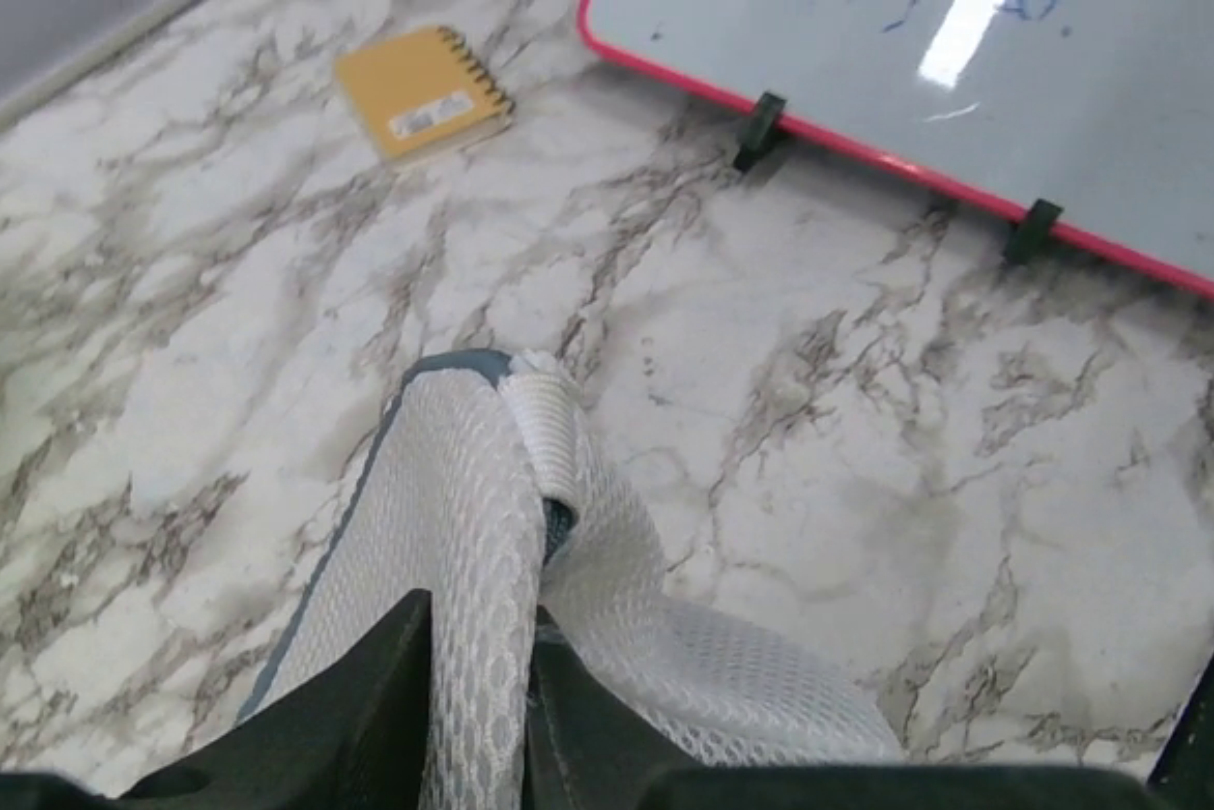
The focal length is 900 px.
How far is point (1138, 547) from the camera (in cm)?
37.9
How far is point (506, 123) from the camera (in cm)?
53.8
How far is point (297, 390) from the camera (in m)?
0.451
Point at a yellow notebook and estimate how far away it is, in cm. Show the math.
Location: (431, 102)
Edges: (360, 113), (486, 72)
Span in the image = sqrt((486 - 360)^2 + (113 - 72)^2) = 133 px
True span: about 8.1 cm
Depth = focal length * true span / span in the image = 900 * 8.1 / 133 = 54.8 cm
